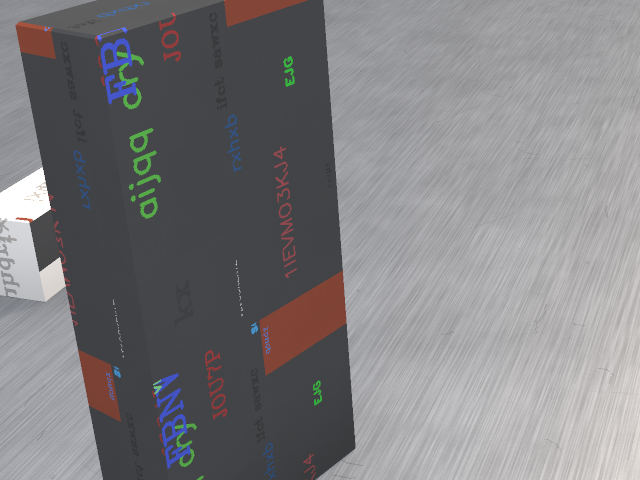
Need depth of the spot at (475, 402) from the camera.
0.425 m
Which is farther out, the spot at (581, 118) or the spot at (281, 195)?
the spot at (581, 118)
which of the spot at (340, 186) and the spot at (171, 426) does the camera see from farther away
the spot at (340, 186)
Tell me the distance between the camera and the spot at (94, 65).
0.276 m
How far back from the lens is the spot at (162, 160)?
0.297 m
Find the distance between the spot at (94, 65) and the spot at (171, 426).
0.111 m
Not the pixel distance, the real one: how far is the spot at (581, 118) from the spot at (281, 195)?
0.418 m
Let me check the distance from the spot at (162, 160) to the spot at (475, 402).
0.184 m
